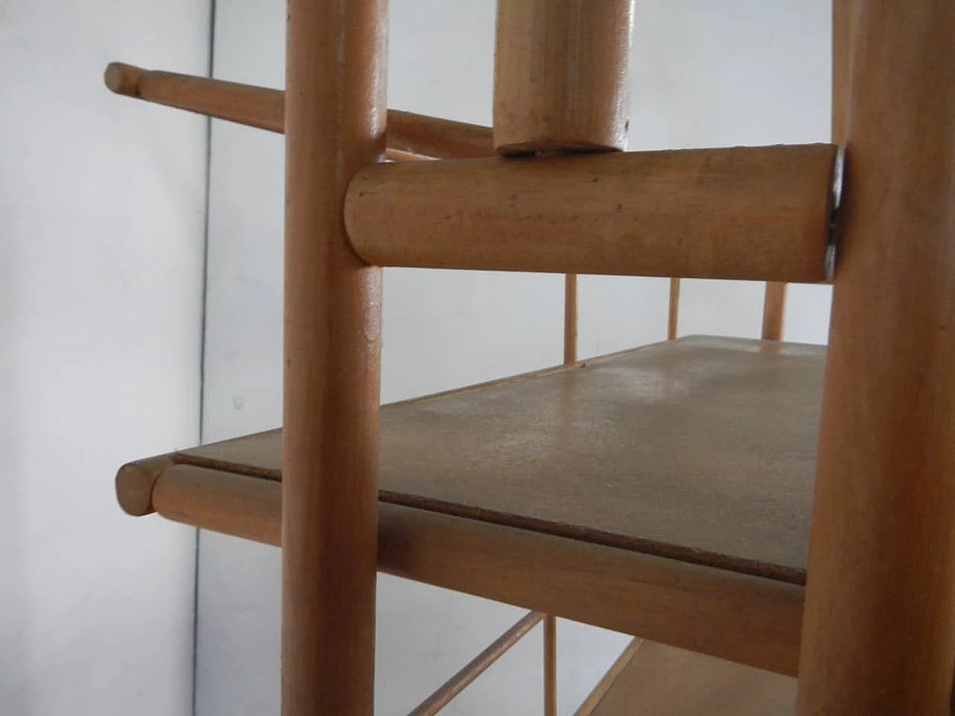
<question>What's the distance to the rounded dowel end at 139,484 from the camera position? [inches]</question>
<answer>18.3 in.</answer>
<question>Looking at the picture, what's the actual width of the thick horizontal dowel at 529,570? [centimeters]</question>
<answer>2.3 cm.</answer>
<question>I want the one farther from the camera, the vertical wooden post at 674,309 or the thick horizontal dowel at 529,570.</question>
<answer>The vertical wooden post.</answer>
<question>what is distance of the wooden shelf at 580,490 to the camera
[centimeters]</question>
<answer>45.5 cm.</answer>
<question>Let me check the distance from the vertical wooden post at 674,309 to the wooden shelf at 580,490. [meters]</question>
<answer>0.550 m.</answer>
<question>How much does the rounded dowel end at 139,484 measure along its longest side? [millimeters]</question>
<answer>25 mm.</answer>
